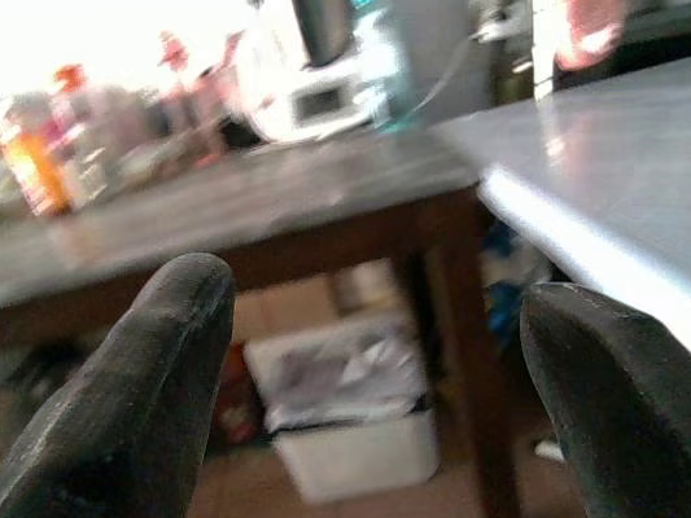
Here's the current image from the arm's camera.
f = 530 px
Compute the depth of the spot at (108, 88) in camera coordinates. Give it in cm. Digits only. 124.1
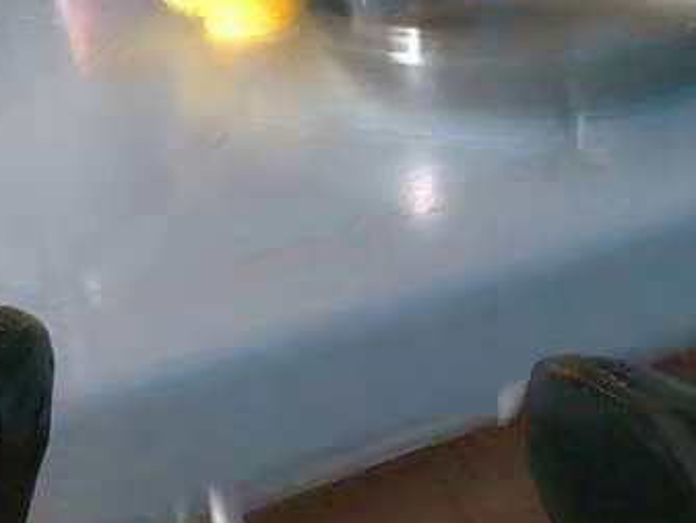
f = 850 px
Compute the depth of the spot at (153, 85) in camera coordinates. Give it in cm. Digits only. 36.0
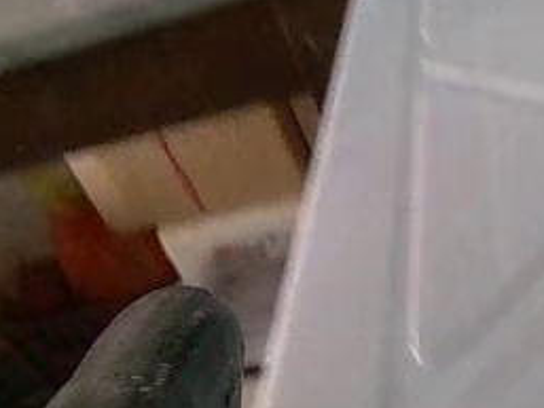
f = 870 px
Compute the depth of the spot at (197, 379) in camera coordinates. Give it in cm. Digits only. 8.7
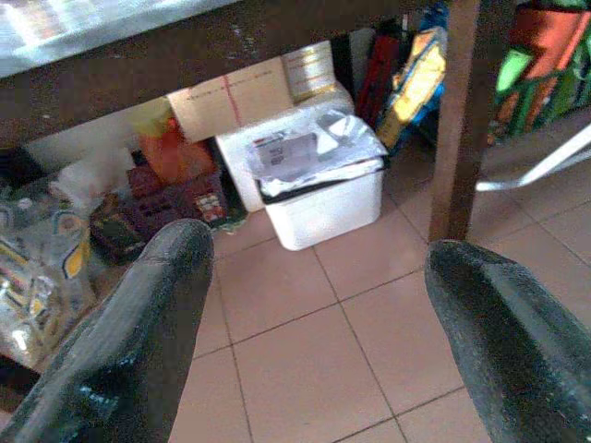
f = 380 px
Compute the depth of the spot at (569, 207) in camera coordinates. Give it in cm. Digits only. 100.0
